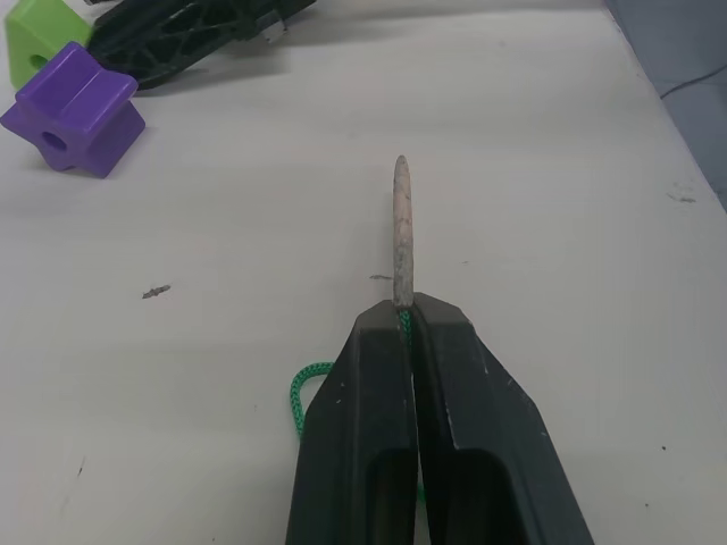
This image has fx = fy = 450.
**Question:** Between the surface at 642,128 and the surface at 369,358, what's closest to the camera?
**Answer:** surface at 369,358

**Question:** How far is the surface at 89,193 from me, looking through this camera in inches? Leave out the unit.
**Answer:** 6.1

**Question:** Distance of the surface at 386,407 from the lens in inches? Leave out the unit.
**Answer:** 2.4

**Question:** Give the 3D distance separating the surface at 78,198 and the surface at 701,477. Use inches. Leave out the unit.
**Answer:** 7.5

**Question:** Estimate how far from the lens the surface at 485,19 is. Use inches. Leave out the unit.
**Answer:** 7.8

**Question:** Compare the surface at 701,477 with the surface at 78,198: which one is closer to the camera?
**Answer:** surface at 701,477

